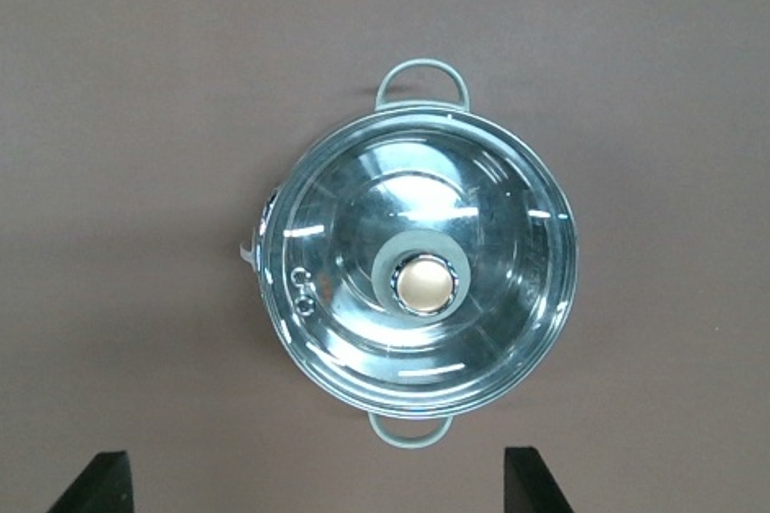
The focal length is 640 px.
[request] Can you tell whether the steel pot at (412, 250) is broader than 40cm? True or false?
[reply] False.
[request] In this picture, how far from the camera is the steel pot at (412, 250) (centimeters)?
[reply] 43.8cm.
